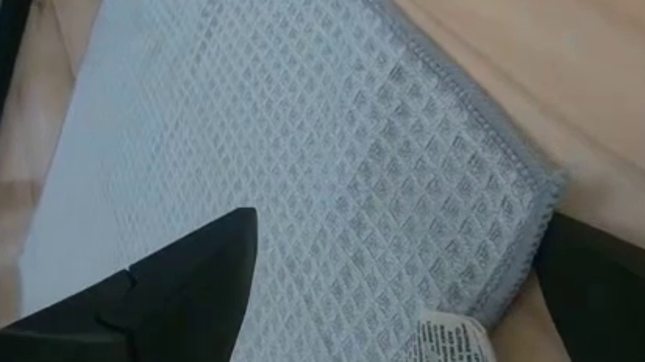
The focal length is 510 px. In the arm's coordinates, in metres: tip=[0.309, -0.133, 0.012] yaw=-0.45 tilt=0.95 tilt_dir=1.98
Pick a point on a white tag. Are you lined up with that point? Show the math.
White tag: at (450, 361)
Going straight down, the gripper lands at: (464, 228)
Error right in the image ≈ -0.003 m
Error up in the image ≈ -0.030 m
Image right, in the arm's axes = (cos(yaw), sin(yaw)) = (cos(-0.45), sin(-0.45)) = (0.900, -0.435)
Image up, in the arm's axes = (-sin(yaw), cos(yaw)) = (0.435, 0.900)
Move = error right × image right + error up × image up = -0.003 × (0.900, -0.435) + (-0.030) × (0.435, 0.900) = (-0.016, -0.026) m
Target = tip + move = (0.309, -0.133) + (-0.016, -0.026) = (0.293, -0.159) m
Length of the move = √((-0.016)² + (-0.026)²) = 0.031 m
Lined up (within 0.02 m)? 0.031 ≥ 0.02, so no
